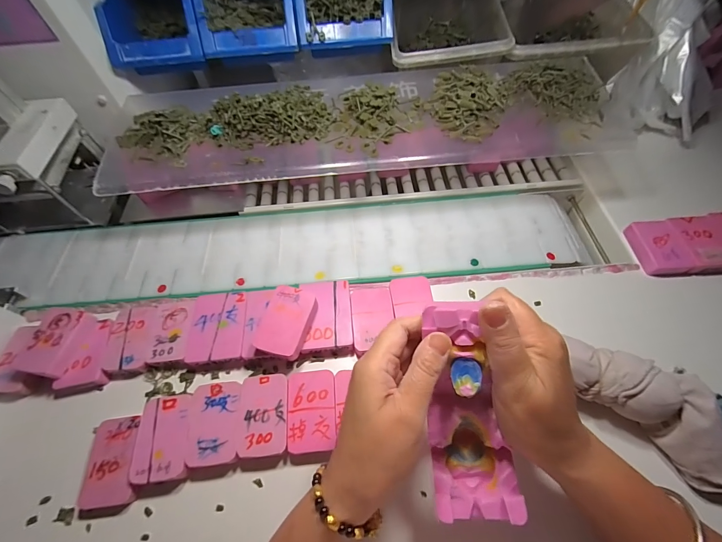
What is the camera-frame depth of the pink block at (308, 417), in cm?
31.2
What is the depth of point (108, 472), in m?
0.287
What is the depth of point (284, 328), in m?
0.326
